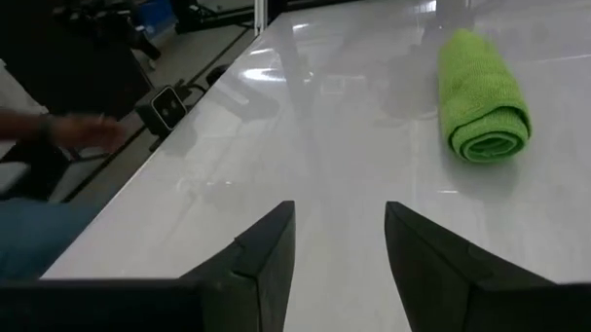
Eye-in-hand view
- Q: in the tool frame, how should the end effector translate to align with the towel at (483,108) (metres)?
= right by 0.114; up by 0.010
- Range to the towel (metres)? Leave out the unit.
= 0.227
